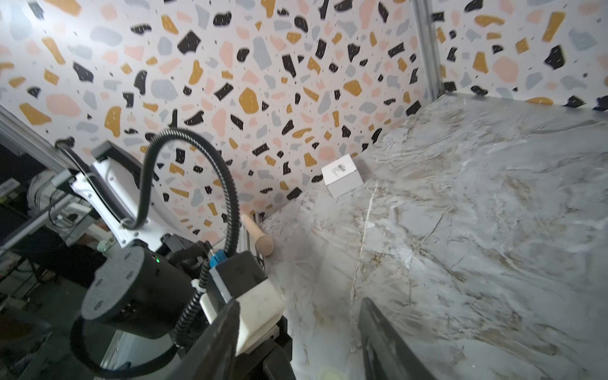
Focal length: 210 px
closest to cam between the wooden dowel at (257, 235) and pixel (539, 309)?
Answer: Pixel (539, 309) is nearer the lens.
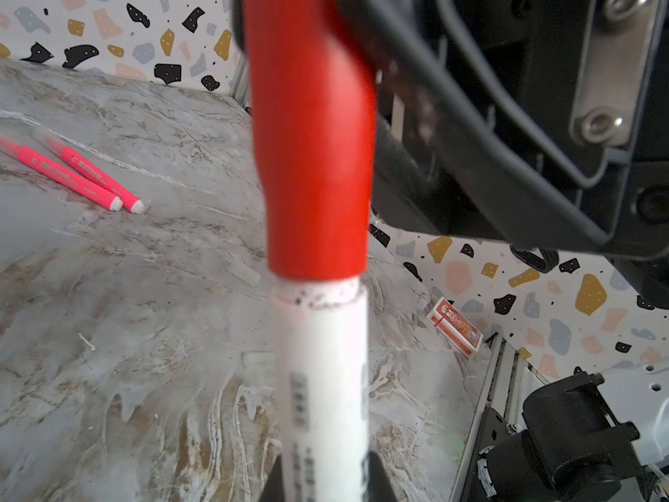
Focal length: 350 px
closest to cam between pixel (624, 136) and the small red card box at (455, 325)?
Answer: Pixel (624, 136) is nearer the lens.
